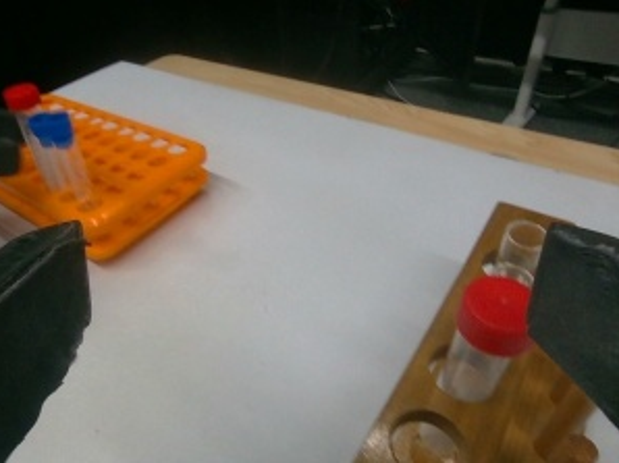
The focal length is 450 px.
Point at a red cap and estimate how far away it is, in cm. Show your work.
Location: (493, 314)
Edges: (494, 277), (494, 353)
Apparent size = 353 - 277 = 76 px
Actual size ≈ 2.1 cm
Distance = focal length · actual size / apparent size = 450 · 2.1 / 76 = 12.4 cm
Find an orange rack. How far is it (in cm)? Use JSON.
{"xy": [146, 175], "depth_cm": 35.1}
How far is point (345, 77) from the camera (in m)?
1.70
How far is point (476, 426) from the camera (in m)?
0.14
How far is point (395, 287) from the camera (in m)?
0.30
